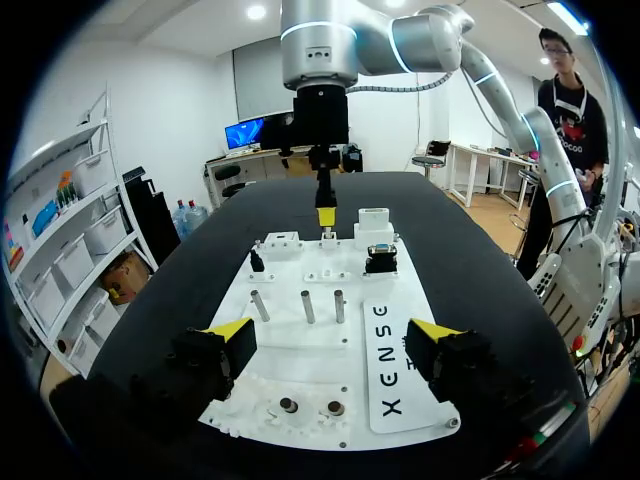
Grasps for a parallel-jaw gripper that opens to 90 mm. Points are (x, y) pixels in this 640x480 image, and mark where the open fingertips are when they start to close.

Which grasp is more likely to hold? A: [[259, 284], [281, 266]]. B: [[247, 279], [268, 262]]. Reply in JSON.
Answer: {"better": "B", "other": "misses"}

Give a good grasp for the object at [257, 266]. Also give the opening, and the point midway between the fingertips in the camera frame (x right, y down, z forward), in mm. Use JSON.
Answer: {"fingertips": [[242, 281], [273, 260]], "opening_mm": 58, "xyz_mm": [-96, 36, 273]}

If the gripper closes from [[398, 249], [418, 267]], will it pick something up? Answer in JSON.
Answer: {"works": false, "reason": "misses"}

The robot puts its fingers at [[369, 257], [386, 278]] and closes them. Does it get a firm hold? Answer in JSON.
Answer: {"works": true}

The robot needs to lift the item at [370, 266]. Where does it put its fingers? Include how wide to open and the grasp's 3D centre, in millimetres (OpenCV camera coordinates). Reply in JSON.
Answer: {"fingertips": [[347, 264], [414, 269]], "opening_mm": 85, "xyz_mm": [64, 28, 256]}

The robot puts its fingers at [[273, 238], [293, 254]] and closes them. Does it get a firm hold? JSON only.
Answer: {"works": true}

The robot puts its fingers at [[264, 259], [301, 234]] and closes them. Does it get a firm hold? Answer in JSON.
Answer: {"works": true}

